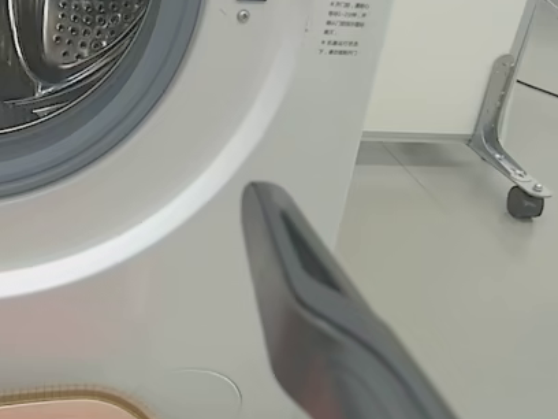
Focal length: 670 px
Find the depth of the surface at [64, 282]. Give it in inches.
19.3

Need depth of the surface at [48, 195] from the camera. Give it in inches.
18.6

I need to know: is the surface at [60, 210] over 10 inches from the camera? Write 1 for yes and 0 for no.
1

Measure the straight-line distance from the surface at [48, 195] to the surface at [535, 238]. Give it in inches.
37.4

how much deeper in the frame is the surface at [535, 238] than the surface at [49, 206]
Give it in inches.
29.4

